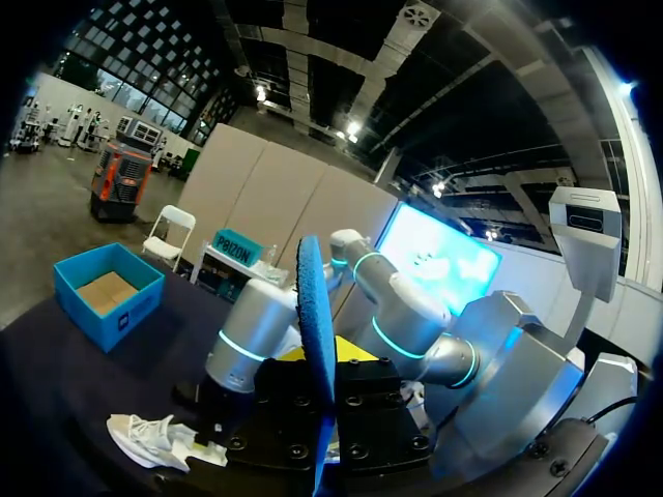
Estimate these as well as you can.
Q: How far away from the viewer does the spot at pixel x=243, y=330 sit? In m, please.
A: 0.30 meters.
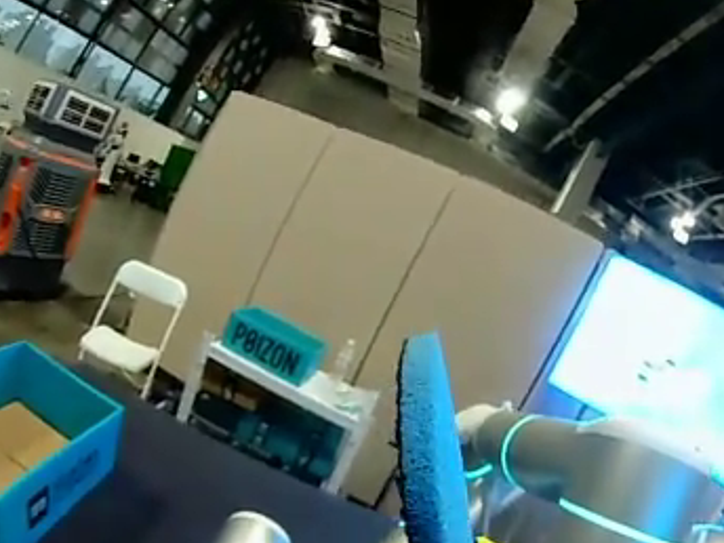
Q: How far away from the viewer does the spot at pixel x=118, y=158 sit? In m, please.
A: 6.28 meters.
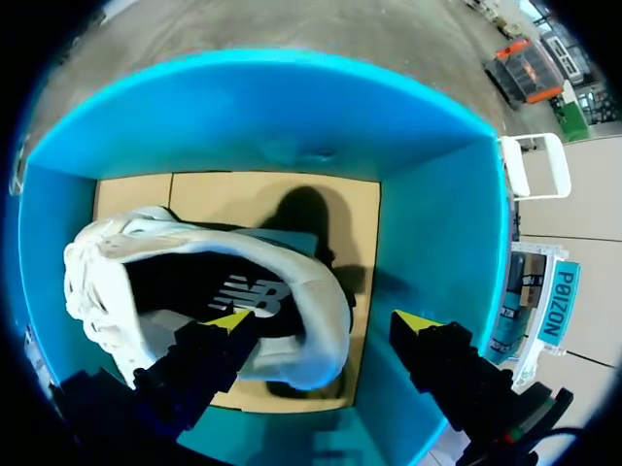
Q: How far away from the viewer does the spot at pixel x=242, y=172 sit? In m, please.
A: 0.17 meters.
